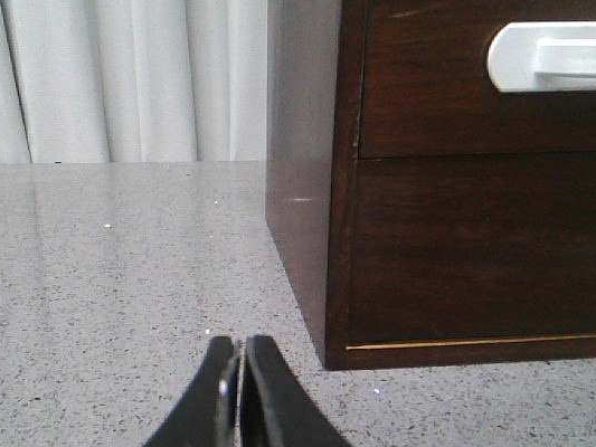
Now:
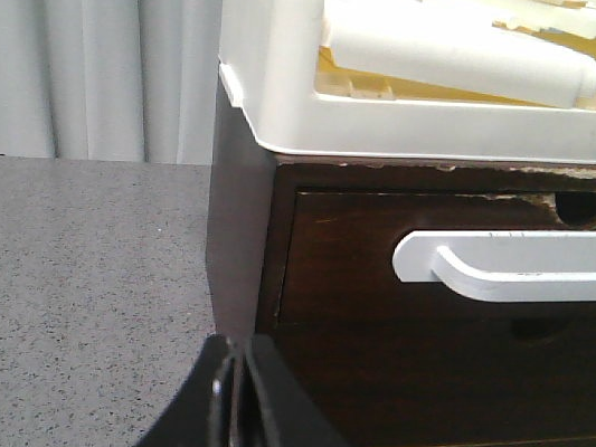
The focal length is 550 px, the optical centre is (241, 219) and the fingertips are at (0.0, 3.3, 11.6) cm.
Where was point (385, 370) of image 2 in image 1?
[489, 225]
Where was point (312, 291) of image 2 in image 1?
[395, 113]
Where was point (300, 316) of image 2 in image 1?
[383, 149]
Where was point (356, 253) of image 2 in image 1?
[443, 58]
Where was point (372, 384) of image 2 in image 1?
[476, 245]
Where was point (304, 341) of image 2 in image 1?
[390, 184]
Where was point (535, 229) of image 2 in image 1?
out of view
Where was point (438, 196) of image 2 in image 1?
out of view
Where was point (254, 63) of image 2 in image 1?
out of view
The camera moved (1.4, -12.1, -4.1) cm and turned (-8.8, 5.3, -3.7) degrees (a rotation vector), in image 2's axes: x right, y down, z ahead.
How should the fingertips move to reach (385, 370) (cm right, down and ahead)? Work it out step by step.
In image 1: (489, 225)
Lens distortion: small
Without the rotation = (489, 225) rotated by (8.8, -5.3, 3.7) degrees = (434, 155)
Shift in y = 155 - 370 = -215 px
Pixels from centre = 155 - 219 = -64 px
Depth = (focal length * move down - pixels from centre * move ahead) / shift = (550 * (-12.1) - (-64) * (-4.1)) / (-215) = (-6655 - 262.4) / (-215) = -6917.4 / (-215) = 32.2 cm
Right of the camera = (x - centre x) * depth / focal length = (385 - 241) * 32.2 / 550 = 8.4 cm
Down from the camera = (y - centre y) * depth / focal length = (370 - 219) * 32.2 / 550 = 8.8 cm
Offset = (right, down, depth) - fingertips = (8.4, 8.8, 32.2) - (0.0, 3.3, 11.6) = (8.4, 5.5, 20.6) cm
Is that point where the fingertips would close? no
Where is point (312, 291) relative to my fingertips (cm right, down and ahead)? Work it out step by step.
In image 1: (395, 113)
Lens distortion: small
Without the rotation = (395, 113) rotated by (8.8, -5.3, 3.7) degrees = (356, 34)
Shift in y = 34 - 291 = -257 px
Pixels from centre = 34 - 219 = -185 px
Depth = (focal length * move down - pixels from centre * move ahead) / shift = (550 * (-12.1) - (-185) * (-4.1)) / (-257) = (-6655 - 758.5) / (-257) = -7413.5 / (-257) = 28.8 cm
Right of the camera = (x - centre x) * depth / focal length = (312 - 241) * 28.8 / 550 = 3.7 cm
Down from the camera = (y - centre y) * depth / focal length = (291 - 219) * 28.8 / 550 = 3.8 cm
Offset = (right, down, depth) - fingertips = (3.7, 3.8, 28.8) - (0.0, 3.3, 11.6) = (3.7, 0.5, 17.2) cm
Is that point where the fingertips would close? no
